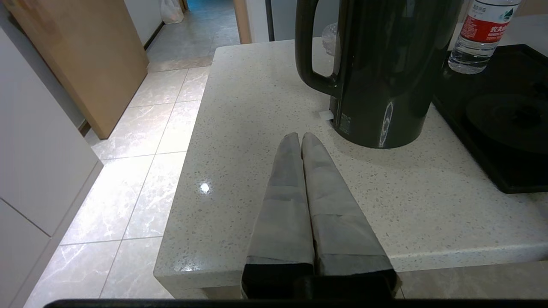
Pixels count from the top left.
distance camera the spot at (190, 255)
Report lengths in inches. 12.1 in
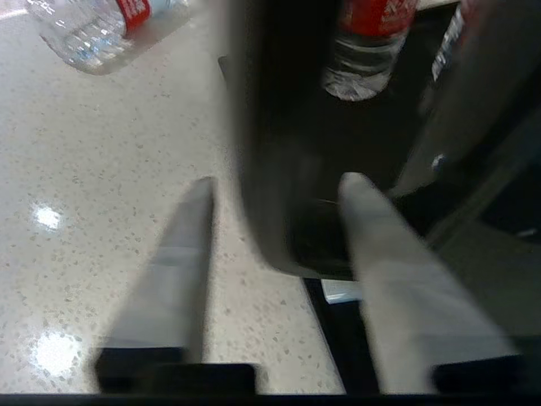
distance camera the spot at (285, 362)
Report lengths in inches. 8.8 in
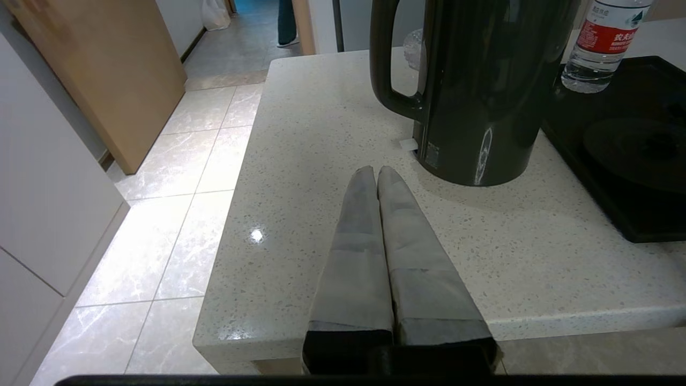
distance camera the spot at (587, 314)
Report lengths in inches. 11.4 in
